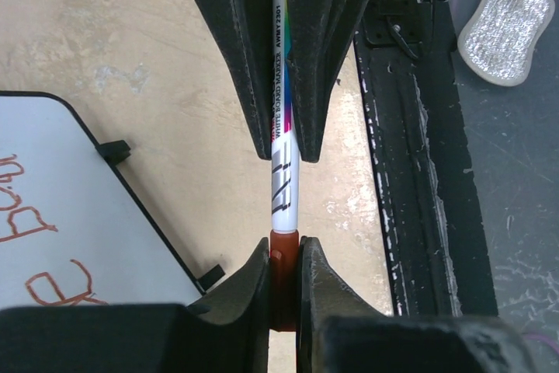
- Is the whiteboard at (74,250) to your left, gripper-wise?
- Yes
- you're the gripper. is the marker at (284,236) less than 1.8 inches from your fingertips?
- Yes
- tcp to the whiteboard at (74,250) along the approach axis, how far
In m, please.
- Approximately 0.053 meters
